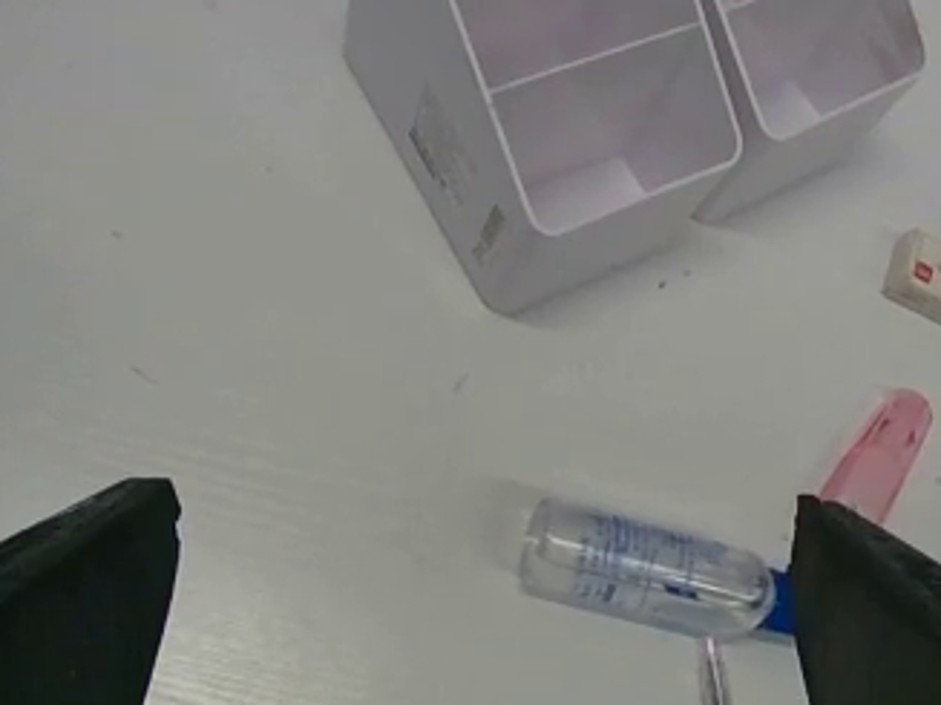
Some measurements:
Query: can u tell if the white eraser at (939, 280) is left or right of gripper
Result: Right
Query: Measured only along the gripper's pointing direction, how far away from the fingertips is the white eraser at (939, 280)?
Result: ~26.9 centimeters
